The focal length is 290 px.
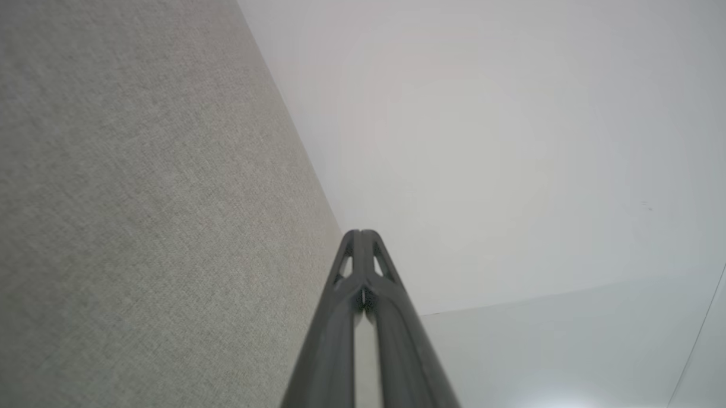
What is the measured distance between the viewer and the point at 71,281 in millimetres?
123

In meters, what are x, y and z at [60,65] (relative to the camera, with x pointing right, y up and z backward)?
(-0.149, 0.068, -0.133)

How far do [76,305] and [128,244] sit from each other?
0.115ft

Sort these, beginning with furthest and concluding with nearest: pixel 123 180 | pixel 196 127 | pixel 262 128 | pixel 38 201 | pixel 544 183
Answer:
pixel 544 183, pixel 262 128, pixel 196 127, pixel 123 180, pixel 38 201

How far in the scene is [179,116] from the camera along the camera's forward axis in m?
0.20

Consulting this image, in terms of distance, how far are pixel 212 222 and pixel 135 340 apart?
8.3 centimetres

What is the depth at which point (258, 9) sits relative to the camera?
1.620 ft

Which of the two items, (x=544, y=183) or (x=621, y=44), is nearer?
(x=621, y=44)

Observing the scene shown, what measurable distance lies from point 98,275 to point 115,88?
0.341 ft

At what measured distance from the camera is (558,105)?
493 mm

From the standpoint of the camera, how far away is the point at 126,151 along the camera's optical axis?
0.16m

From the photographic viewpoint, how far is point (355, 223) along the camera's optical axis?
0.71 metres

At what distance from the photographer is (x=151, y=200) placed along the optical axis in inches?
6.52

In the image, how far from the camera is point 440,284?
0.79m

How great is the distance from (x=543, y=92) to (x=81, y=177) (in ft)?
1.95

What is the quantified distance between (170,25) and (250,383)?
0.891 ft

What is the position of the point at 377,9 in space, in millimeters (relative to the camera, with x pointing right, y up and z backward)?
(25, 329, -478)

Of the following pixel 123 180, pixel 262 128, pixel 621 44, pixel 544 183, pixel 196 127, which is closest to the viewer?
pixel 123 180

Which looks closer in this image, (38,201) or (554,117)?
(38,201)

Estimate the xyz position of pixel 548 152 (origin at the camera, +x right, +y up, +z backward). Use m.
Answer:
(0.352, 0.099, -0.545)

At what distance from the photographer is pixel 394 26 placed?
0.48 metres

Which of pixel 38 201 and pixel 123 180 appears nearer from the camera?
pixel 38 201

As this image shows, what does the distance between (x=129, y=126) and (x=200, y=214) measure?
6.7 centimetres
